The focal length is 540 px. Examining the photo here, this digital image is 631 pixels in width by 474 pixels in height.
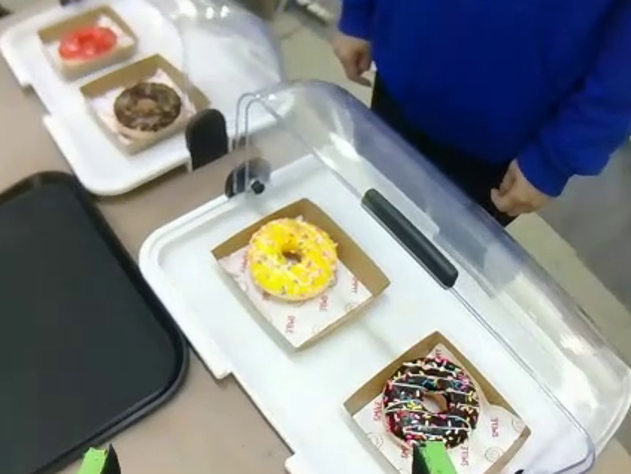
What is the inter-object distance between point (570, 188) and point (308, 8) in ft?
5.202

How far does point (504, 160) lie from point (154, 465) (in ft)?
2.207

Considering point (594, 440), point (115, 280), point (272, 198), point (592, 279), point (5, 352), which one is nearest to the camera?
point (594, 440)

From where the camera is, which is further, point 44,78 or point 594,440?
point 44,78

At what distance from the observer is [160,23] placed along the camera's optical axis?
85.2 cm

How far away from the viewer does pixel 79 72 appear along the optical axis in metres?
0.727

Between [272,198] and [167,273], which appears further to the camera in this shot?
[272,198]

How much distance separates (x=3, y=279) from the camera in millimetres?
538

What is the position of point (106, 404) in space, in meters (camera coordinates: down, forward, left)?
(0.158, 0.472, 0.200)

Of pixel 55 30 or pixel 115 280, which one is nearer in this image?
pixel 115 280

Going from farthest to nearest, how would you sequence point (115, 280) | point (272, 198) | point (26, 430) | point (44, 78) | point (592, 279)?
point (592, 279), point (44, 78), point (272, 198), point (115, 280), point (26, 430)

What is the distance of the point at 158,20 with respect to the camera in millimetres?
855

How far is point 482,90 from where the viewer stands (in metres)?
0.718

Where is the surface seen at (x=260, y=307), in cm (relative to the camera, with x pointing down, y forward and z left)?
(7.0, 53.3, 5.5)

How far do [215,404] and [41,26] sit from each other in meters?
0.726

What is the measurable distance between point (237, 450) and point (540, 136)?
574 millimetres

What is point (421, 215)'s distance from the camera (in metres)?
0.432

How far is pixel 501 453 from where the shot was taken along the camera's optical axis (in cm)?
45.8

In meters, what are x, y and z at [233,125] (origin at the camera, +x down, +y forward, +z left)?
(-0.143, 0.675, 0.104)

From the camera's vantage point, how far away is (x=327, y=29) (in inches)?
100.48

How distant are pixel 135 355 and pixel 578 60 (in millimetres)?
615

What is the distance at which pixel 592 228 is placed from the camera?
1894 millimetres

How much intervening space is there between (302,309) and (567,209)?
1.706 meters
